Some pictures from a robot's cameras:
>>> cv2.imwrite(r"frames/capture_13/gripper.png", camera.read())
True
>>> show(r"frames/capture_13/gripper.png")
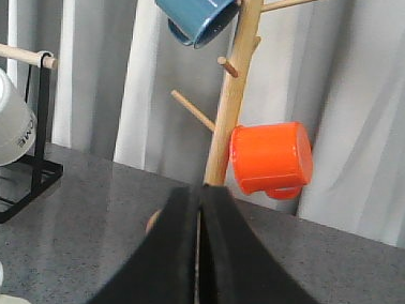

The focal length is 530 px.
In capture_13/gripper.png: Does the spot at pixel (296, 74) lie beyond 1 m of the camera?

No

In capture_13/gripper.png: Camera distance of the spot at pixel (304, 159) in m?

0.557

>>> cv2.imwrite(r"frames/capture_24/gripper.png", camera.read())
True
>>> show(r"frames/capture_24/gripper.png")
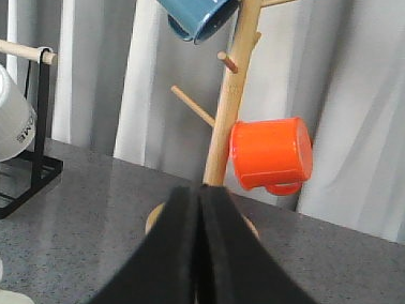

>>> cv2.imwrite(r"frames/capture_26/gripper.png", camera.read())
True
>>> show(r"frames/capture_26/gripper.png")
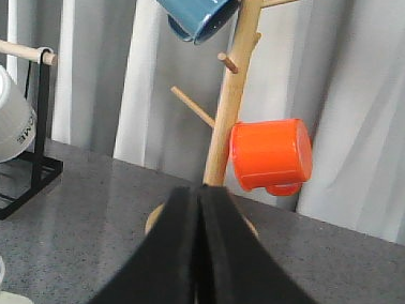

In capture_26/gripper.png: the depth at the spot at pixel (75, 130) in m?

0.780

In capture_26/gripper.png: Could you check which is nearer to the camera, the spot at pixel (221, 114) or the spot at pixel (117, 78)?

spot at pixel (221, 114)

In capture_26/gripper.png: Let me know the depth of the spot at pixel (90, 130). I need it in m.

0.792

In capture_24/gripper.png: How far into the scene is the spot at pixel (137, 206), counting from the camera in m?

0.663

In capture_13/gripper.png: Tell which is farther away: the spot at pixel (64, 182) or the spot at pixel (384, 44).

spot at pixel (64, 182)

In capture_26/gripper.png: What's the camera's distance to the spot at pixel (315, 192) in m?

0.700

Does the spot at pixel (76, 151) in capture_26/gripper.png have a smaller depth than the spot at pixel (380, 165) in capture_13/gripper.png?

No

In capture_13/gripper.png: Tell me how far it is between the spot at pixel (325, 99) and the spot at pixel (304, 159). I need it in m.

0.150

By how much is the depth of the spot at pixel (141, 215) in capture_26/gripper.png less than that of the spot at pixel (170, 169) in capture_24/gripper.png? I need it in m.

0.126

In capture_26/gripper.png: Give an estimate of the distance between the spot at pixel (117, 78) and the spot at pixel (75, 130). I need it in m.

0.101

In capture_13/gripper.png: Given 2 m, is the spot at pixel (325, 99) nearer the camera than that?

Yes

